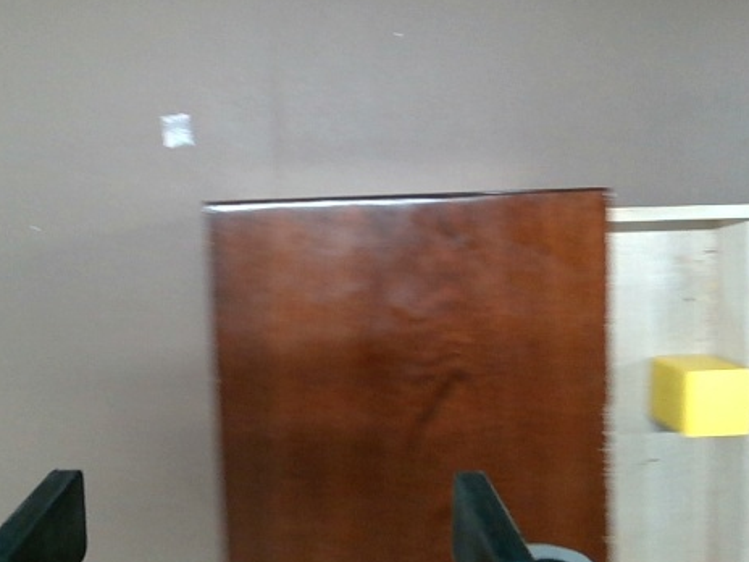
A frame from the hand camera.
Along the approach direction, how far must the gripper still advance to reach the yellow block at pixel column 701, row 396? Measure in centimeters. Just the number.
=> 27.7
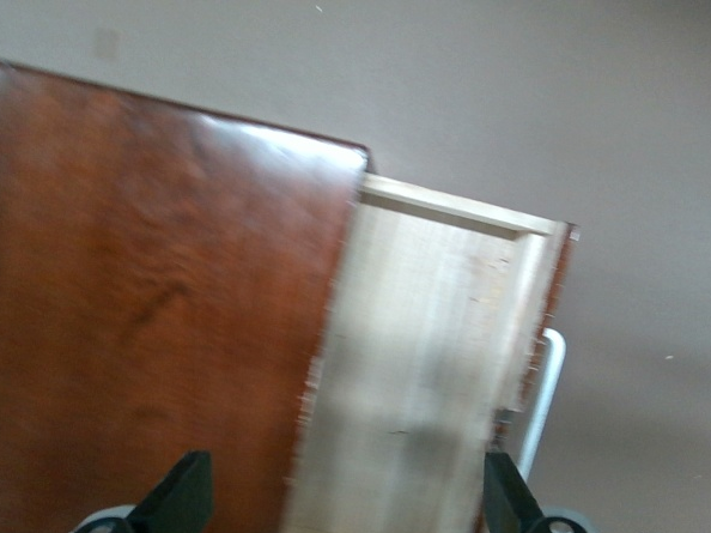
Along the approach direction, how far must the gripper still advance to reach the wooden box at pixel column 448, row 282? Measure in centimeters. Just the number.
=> 23.2
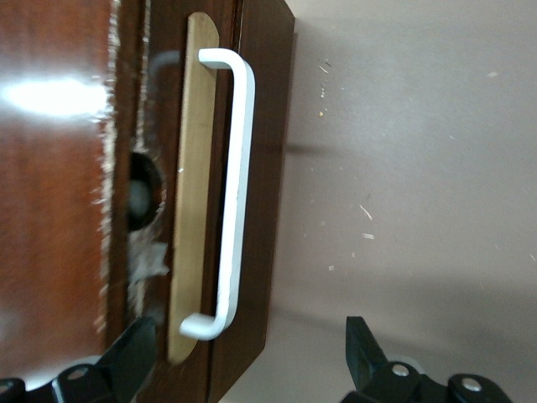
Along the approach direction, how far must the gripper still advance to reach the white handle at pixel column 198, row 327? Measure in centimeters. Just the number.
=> 1.9
